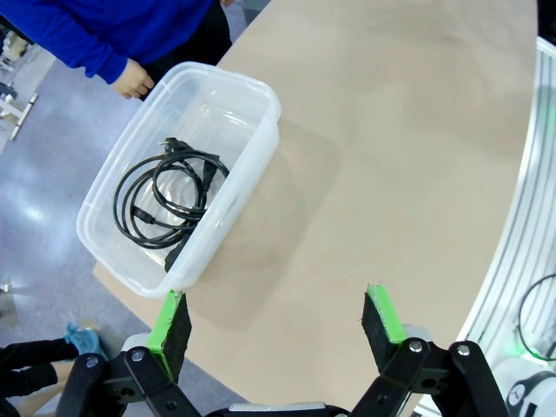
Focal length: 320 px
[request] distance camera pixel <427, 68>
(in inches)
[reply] 19.2 inches
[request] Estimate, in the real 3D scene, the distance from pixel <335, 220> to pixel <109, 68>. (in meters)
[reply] 0.632 meters
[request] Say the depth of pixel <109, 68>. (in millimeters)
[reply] 629 millimeters
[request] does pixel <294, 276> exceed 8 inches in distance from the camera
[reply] yep
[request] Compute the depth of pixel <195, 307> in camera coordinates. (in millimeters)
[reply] 472 millimeters
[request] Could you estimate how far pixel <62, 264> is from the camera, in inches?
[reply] 65.0 inches
